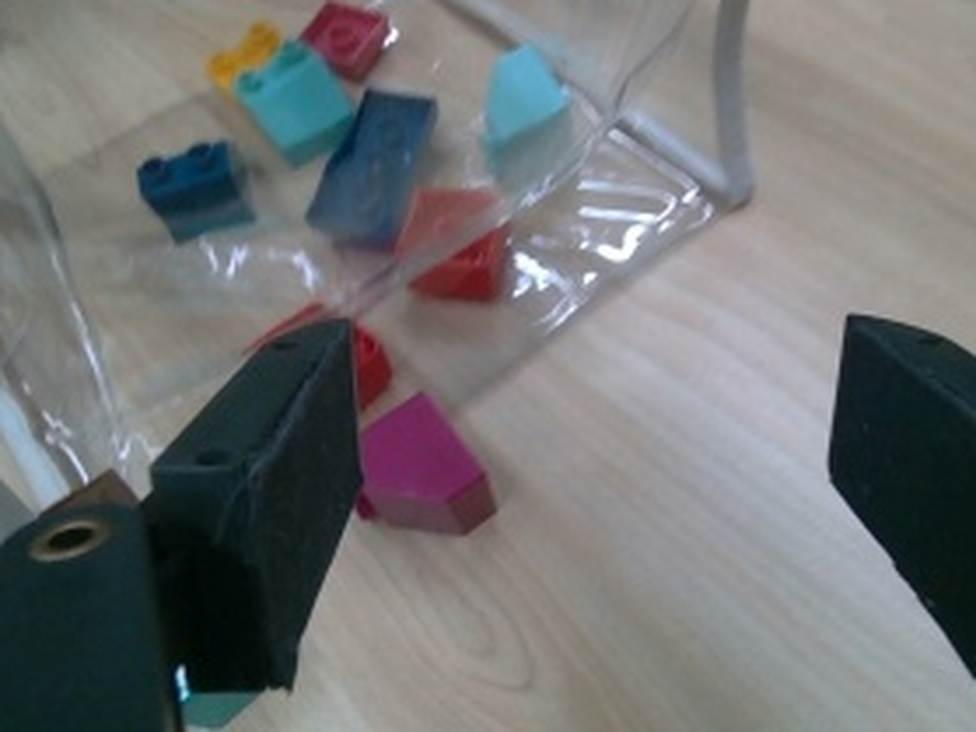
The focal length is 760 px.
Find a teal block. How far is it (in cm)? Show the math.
Location: (292, 96)
Edges: (269, 64), (332, 148)
Span in pixels = sqrt((332 - 269)^2 + (148 - 64)^2) = 105 px
Real span ≈ 4.0 cm
Distance = focal length * real span / span in pixels = 760 * 4.0 / 105 = 29.0 cm
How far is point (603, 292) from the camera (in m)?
0.264
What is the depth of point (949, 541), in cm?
7.7
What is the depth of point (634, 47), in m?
0.330
